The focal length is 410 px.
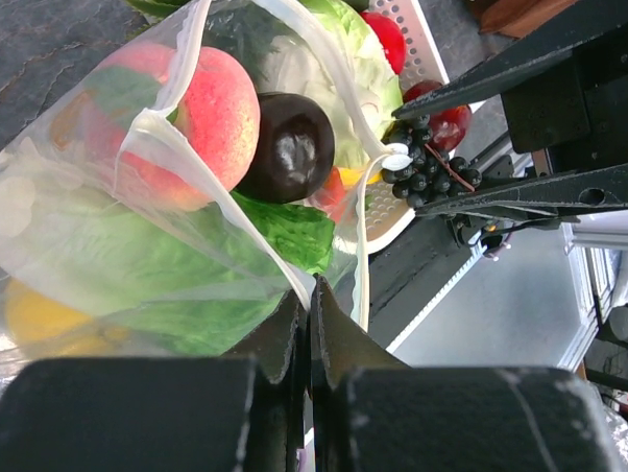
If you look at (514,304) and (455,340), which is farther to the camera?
(514,304)

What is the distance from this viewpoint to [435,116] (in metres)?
0.396

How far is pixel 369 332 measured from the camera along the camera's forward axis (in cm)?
50.9

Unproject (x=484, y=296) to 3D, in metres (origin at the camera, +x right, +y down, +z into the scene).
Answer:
(0.284, 0.100, 0.679)

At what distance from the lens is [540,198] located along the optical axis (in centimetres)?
19.5

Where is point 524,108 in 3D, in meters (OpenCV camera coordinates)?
(0.121, -0.074, 0.234)

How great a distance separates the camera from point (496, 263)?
698mm

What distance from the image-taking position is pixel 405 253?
0.546 m

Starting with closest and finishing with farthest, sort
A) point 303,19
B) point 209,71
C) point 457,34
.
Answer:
point 209,71, point 303,19, point 457,34

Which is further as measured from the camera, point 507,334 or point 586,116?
point 507,334

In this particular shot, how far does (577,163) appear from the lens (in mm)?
221

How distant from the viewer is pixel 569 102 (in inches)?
8.24

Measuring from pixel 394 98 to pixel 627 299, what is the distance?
114.8 centimetres

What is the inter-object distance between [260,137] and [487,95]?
0.123 m

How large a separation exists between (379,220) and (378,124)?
0.469ft

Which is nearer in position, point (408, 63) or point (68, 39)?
point (68, 39)

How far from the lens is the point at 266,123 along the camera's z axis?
8.27 inches

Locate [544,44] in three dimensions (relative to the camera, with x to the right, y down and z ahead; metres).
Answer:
(0.105, -0.088, 0.185)

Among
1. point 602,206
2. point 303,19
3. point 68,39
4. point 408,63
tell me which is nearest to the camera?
point 602,206

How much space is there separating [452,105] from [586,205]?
82mm

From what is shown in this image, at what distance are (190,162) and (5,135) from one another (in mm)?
240

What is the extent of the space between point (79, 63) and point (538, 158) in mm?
328

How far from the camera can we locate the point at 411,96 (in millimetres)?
415
